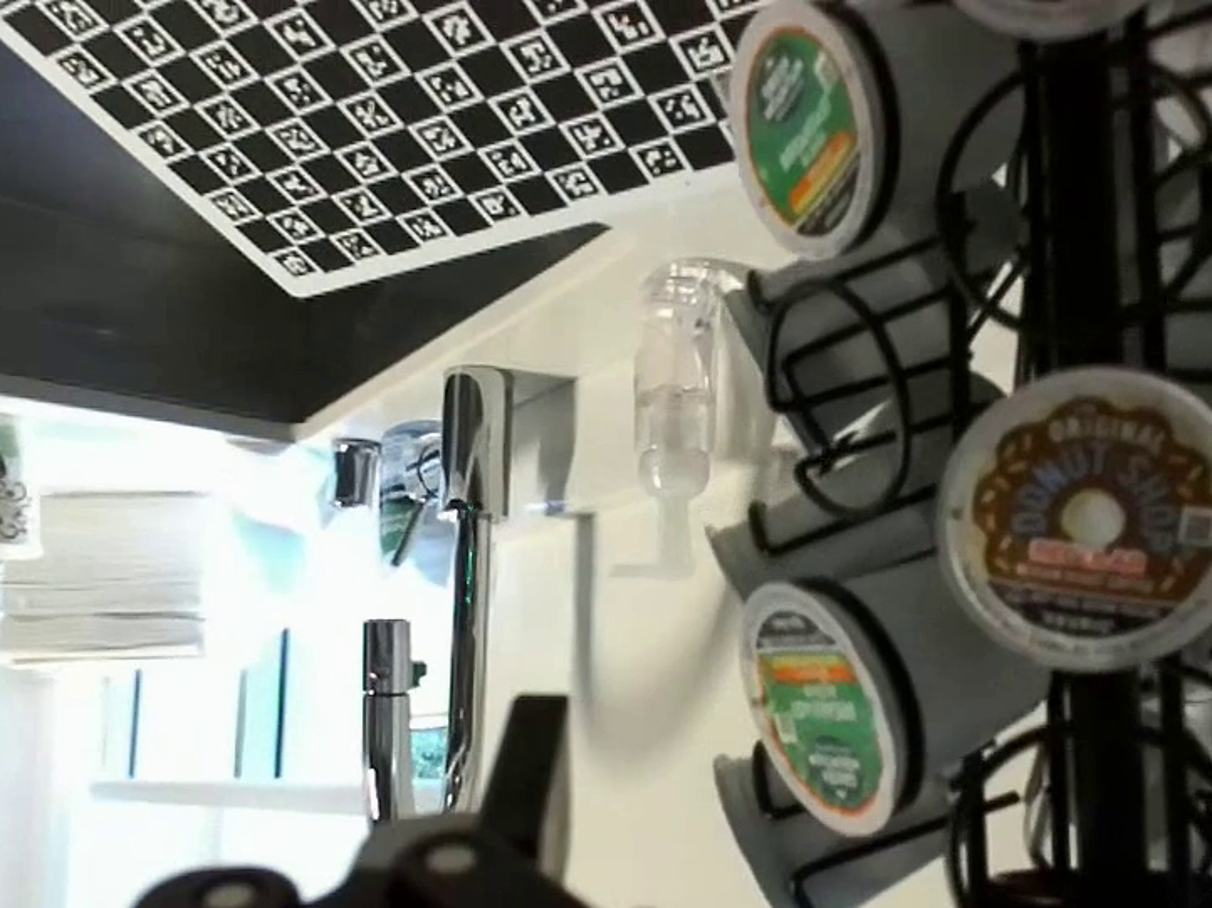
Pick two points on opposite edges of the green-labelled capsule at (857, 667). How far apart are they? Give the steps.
Actual span ≈ 4.5 cm
Opposite edges: (778, 584), (949, 765)
Apparent span = sqrt((949 - 778)^2 + (765 - 584)^2) = 249 px
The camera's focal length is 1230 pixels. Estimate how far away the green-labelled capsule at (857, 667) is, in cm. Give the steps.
Distance = focal length * actual span / apparent span = 1230 * 4.5 / 249 = 22.2 cm
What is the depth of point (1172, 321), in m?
0.24
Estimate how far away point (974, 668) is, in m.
0.22
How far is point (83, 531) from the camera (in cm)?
134.7
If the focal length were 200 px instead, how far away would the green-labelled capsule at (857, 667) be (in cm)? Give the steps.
Distance = focal length * actual span / apparent span = 200 * 4.5 / 249 = 3.6 cm
